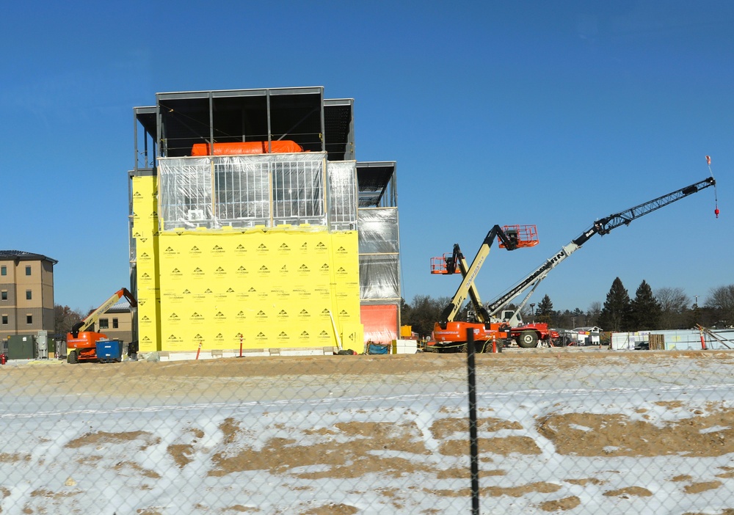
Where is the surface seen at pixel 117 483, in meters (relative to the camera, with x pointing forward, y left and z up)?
(8.10, 2.91, -2.63)

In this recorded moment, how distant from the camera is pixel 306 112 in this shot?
40688 mm

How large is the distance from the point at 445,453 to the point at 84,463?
180 inches

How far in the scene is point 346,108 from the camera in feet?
134

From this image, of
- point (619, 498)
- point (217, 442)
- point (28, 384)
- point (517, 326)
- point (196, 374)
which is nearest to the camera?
point (619, 498)

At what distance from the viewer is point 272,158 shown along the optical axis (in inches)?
1431

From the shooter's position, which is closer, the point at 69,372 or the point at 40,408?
the point at 40,408

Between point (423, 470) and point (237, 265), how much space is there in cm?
2783

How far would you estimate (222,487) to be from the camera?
799cm

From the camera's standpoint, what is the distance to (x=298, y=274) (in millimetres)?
35562

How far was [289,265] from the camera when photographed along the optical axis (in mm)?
35531

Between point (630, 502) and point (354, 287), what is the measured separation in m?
29.4

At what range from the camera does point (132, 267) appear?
41375mm

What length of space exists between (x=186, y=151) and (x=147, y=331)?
14.2m

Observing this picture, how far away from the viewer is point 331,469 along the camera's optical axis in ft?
28.5

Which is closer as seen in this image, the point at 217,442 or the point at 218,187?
the point at 217,442

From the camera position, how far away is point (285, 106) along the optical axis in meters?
39.2

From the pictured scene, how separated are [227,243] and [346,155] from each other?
1076cm

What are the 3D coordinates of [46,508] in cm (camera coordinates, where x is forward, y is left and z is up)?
(742, 342, -267)

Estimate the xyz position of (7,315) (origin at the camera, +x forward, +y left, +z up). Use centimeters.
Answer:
(7569, 3906, -626)

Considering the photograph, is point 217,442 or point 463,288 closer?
point 217,442

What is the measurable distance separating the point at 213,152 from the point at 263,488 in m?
30.6

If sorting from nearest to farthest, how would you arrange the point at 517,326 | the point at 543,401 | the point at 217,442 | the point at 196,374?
the point at 217,442 < the point at 543,401 < the point at 196,374 < the point at 517,326
